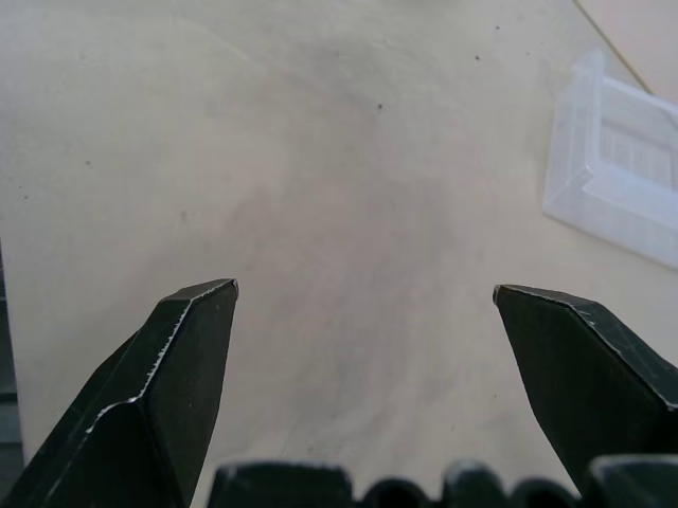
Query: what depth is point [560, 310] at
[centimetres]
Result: It's roughly 7.8 cm from the lens.
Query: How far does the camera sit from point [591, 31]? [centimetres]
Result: Maybe 32.0 cm.
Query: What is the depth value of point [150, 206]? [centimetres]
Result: I'd say 17.5 cm.
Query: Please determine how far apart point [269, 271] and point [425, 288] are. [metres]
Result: Roughly 0.071 m in a straight line.
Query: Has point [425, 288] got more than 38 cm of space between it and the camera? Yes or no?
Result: no
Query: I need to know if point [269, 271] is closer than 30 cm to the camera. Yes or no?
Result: yes
